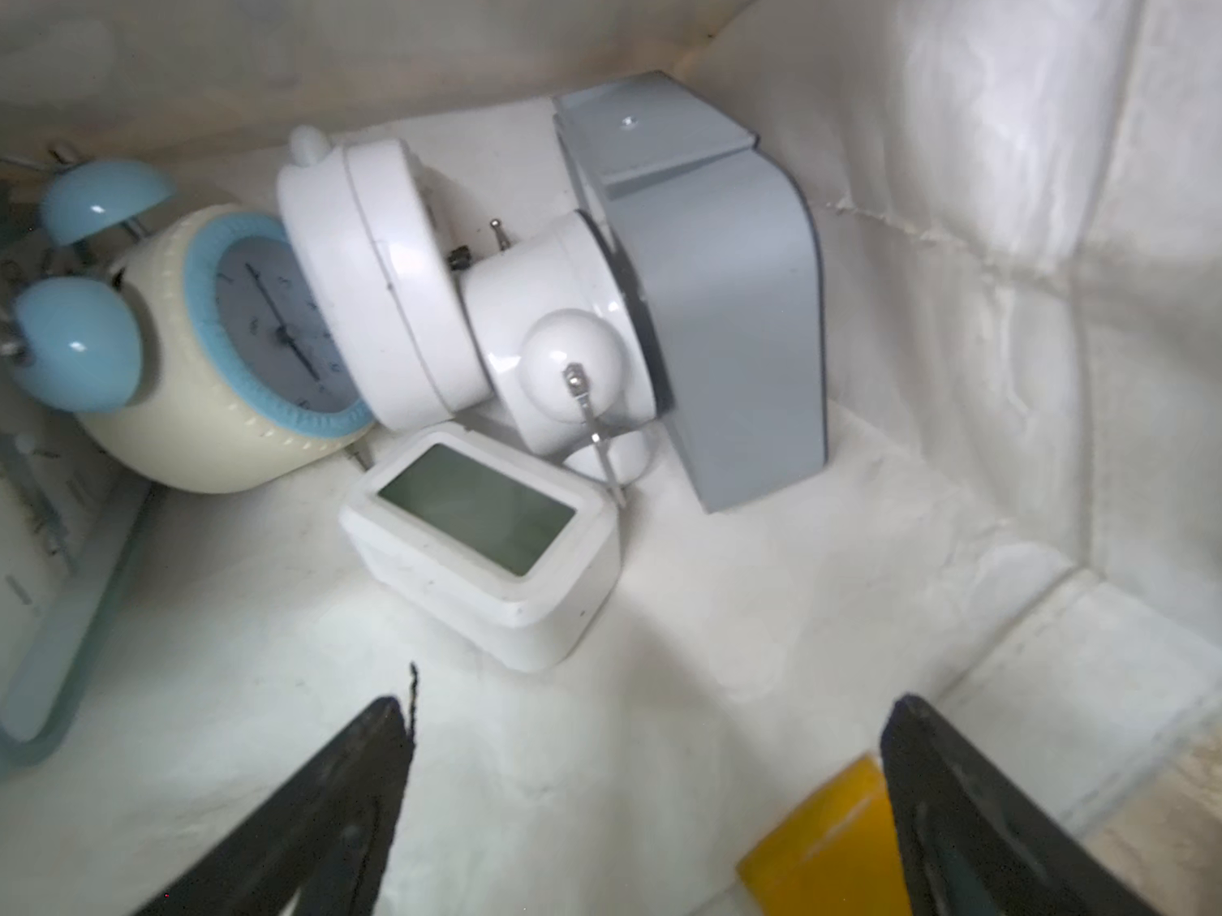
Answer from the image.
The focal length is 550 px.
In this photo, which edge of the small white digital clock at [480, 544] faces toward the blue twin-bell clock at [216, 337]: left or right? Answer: Left.
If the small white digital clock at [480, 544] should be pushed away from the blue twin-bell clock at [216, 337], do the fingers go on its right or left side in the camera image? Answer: Left.
